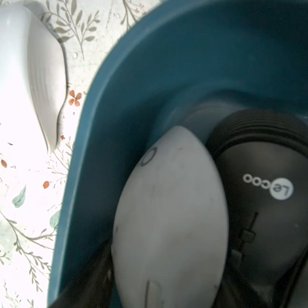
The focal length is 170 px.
<question>How far apart are the spot at 54,150 and the spot at 57,111 in real space, point to point?
(A) 0.030 m
(B) 0.052 m</question>
<answer>(A)</answer>
<question>Please determine how far apart the spot at 265,254 and the spot at 43,47 are.
(A) 0.184 m
(B) 0.113 m</question>
<answer>(A)</answer>
<question>From the camera's viewpoint, is the spot at 54,150 closer in than the spot at 43,47?
(A) No
(B) Yes</question>
<answer>(A)</answer>
